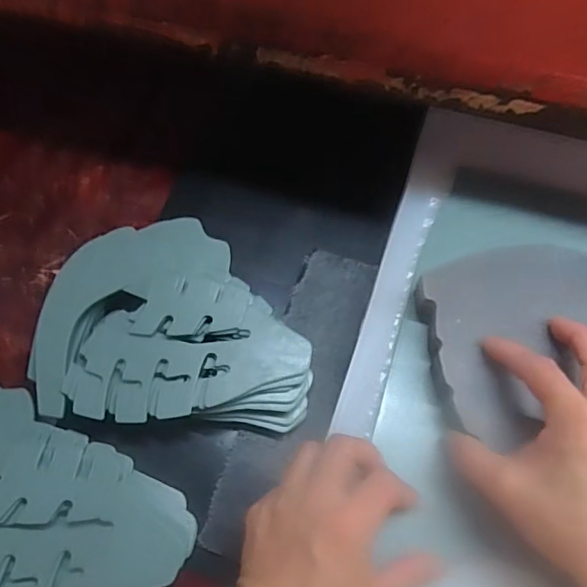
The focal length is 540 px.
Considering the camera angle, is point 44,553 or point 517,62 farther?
point 517,62

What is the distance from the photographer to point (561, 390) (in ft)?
0.92

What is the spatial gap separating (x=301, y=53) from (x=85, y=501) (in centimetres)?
32.3

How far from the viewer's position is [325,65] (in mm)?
383

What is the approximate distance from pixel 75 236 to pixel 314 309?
0.688ft

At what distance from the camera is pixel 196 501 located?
0.34 meters

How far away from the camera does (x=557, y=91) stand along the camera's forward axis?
14.06 inches

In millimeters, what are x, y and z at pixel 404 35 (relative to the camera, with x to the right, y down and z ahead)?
(69, -161, 358)

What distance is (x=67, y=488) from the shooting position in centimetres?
30.8

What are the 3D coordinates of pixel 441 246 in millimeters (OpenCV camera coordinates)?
(106, -33, 403)

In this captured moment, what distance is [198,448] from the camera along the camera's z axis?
1.187ft

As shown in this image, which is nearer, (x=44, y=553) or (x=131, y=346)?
(x=44, y=553)

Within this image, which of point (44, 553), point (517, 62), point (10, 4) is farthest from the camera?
point (10, 4)

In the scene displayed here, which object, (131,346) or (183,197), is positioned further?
(183,197)

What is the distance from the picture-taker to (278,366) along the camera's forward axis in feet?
1.17

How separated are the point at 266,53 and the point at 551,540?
1.117 feet

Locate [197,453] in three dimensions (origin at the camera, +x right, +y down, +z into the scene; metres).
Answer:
(-0.066, 0.110, 0.360)

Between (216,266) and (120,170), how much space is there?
0.15 m

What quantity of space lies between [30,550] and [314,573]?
0.17m

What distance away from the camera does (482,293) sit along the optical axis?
0.35 meters

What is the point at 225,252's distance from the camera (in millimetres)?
423

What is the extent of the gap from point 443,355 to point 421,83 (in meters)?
0.18

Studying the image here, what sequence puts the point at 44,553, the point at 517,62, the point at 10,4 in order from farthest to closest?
1. the point at 10,4
2. the point at 517,62
3. the point at 44,553
